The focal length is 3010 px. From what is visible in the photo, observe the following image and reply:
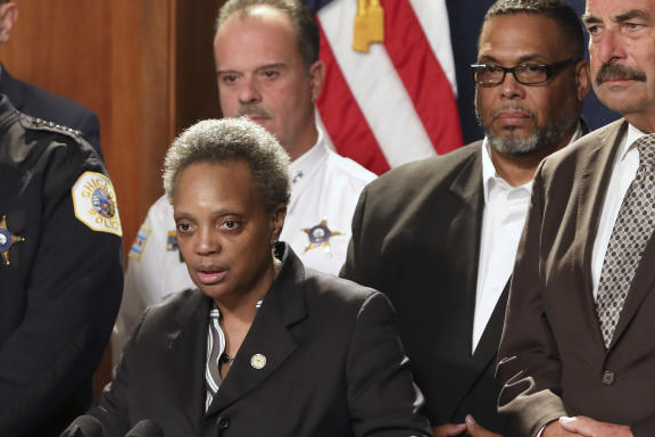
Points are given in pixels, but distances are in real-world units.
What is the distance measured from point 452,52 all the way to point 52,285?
9.89 ft

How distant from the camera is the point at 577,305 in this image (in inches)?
215

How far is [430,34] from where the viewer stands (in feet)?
30.6

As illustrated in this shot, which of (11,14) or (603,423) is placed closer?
(603,423)

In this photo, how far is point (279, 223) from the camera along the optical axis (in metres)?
5.70

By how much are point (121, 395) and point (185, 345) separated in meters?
0.18

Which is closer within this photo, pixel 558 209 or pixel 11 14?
pixel 558 209

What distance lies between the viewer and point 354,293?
18.4ft

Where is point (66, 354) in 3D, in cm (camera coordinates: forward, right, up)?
(644, -56, -29)

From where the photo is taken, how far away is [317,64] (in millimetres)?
8112

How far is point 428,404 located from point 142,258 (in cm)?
157

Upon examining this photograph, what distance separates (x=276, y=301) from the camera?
18.2 ft

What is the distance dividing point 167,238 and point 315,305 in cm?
226

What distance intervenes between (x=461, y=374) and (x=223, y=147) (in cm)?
105

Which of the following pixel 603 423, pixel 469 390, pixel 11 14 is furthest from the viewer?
pixel 11 14

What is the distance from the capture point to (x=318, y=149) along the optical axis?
795 cm

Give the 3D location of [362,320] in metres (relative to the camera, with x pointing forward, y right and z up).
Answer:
(5.49, 0.06, -0.19)

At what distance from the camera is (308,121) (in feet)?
26.1

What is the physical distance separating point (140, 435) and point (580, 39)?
107 inches

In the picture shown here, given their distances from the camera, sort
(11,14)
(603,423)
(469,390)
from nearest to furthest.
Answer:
(603,423)
(469,390)
(11,14)

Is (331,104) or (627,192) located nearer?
(627,192)

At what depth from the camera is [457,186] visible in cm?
692

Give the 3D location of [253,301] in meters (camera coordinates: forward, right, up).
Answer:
(5.63, -0.14, -0.15)
